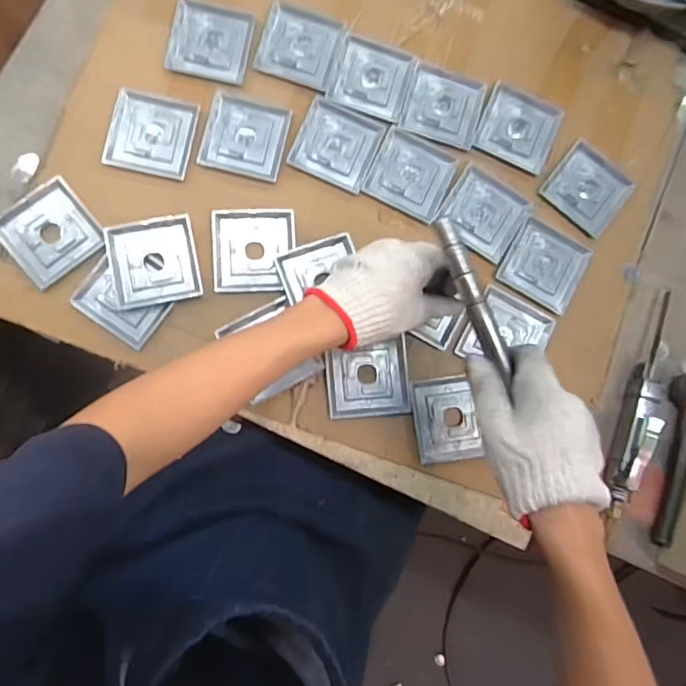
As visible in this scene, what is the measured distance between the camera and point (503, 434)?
38.4 cm

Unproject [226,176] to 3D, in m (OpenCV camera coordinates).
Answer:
(-0.133, -0.187, 0.538)

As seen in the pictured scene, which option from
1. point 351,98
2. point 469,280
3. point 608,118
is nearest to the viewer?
point 469,280

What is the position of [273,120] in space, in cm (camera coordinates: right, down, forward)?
(-8.2, -25.6, 55.2)

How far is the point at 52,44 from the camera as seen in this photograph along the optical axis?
524 millimetres

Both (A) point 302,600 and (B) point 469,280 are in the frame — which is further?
(A) point 302,600

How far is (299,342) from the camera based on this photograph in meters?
0.41

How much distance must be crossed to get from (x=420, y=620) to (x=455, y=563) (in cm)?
17.7

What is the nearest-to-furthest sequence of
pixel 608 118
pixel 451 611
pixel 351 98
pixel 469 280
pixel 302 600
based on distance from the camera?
pixel 469 280 < pixel 302 600 < pixel 351 98 < pixel 608 118 < pixel 451 611

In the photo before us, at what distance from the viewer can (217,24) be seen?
553mm

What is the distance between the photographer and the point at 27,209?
497 mm

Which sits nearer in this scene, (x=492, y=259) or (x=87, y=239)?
(x=87, y=239)

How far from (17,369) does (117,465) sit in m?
0.59

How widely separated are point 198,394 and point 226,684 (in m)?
0.34

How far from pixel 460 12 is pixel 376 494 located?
0.60 metres

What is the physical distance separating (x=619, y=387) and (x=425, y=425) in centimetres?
22.8

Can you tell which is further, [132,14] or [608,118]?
[608,118]

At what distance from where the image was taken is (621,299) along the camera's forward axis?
614 millimetres

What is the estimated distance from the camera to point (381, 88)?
1.904 ft

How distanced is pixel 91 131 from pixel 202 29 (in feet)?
0.57

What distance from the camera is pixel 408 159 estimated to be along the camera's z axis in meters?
0.57

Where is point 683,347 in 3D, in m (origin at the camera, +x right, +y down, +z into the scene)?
(0.401, 0.005, 0.620)

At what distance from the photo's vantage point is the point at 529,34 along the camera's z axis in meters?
0.62
